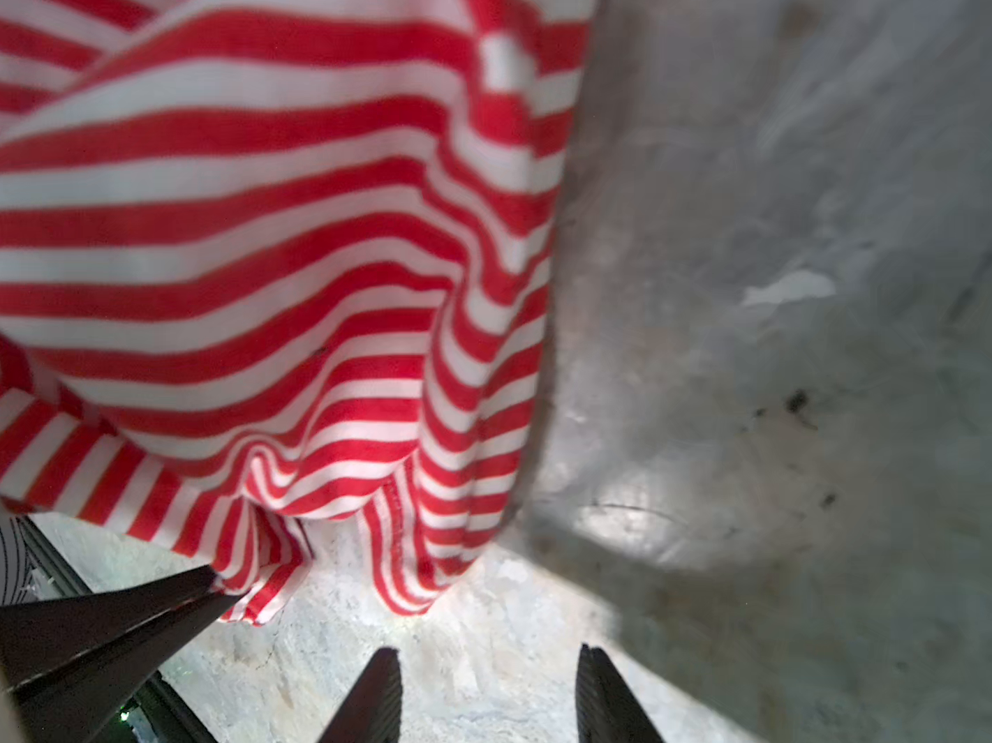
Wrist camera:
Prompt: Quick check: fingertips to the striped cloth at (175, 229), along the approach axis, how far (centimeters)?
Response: 0.8

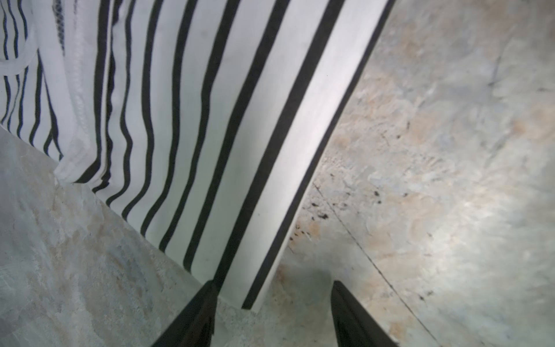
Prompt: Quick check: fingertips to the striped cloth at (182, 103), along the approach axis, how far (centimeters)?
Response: 5.5

